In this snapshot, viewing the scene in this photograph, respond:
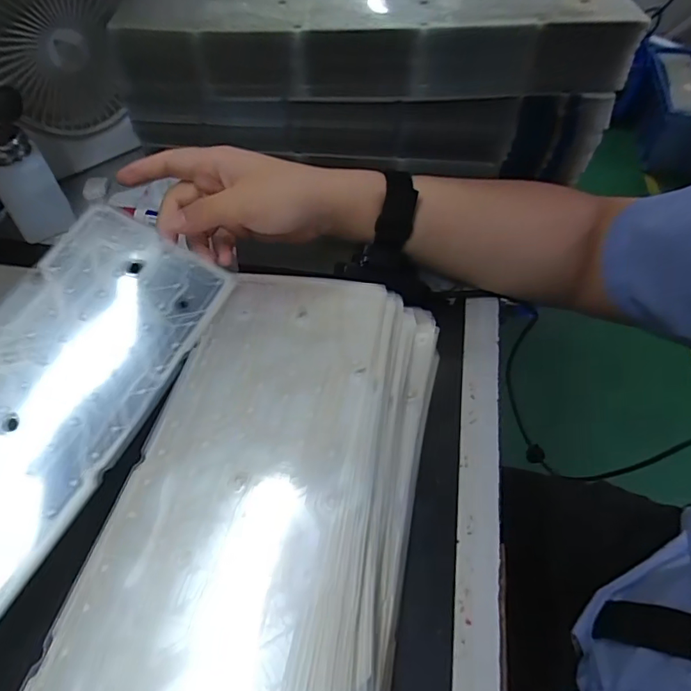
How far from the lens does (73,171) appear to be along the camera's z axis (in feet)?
1.747

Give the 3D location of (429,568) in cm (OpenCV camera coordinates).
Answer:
(4.8, 13.1, 30.2)

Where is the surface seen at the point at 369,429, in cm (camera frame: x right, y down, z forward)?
(1.4, 5.1, 30.8)

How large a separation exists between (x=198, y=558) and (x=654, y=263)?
338 mm

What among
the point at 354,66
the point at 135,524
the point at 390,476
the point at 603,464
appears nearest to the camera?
the point at 135,524

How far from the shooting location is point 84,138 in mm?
518

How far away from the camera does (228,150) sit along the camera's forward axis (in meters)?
0.351

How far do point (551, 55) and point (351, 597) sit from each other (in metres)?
0.417

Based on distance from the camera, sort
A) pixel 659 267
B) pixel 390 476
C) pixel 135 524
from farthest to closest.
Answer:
pixel 659 267, pixel 390 476, pixel 135 524

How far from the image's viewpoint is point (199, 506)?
273mm

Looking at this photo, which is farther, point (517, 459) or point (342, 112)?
point (517, 459)

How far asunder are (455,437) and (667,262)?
0.580ft

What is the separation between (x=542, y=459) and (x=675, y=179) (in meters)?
2.011

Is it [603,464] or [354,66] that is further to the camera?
[603,464]

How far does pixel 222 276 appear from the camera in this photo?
35.7 cm

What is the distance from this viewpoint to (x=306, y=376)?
0.327m

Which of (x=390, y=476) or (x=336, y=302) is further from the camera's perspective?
(x=336, y=302)

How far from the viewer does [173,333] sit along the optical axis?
1.094ft

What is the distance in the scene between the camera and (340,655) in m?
0.237

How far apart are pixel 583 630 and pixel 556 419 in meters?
0.277

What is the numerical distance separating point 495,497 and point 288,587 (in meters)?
0.149

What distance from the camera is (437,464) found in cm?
34.0

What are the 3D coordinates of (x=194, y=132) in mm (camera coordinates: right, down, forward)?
(-152, -215, 476)
